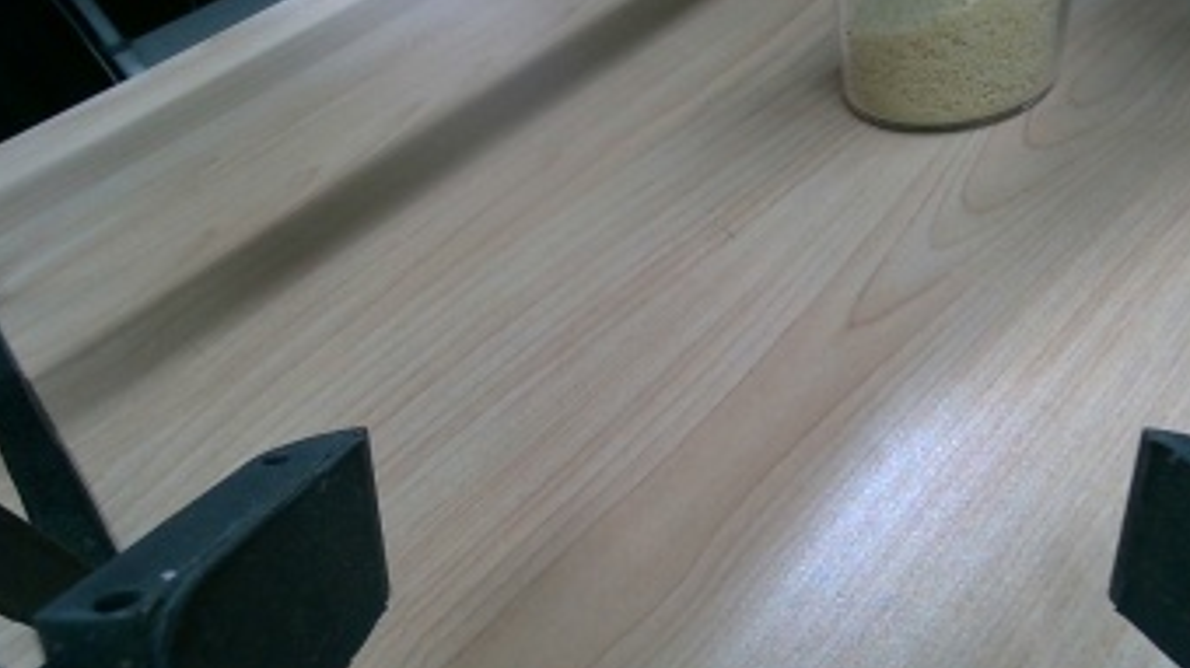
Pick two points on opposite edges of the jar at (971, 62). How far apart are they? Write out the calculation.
Physical span ≈ 5.5 cm
Edges: (841, 62), (1058, 62)
Span in pixels = 1058 − 841 = 217 px
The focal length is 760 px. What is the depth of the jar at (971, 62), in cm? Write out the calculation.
Distance from the camera = focal length × physical span ÷ span in pixels = 760 × 5.5 ÷ 217 = 19.3 cm
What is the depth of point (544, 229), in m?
0.215
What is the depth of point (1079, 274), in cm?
15.7
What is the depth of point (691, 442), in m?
0.152
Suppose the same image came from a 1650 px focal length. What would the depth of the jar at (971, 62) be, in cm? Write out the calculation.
Distance from the camera = focal length × physical span ÷ span in pixels = 1650 × 5.5 ÷ 217 = 41.8 cm
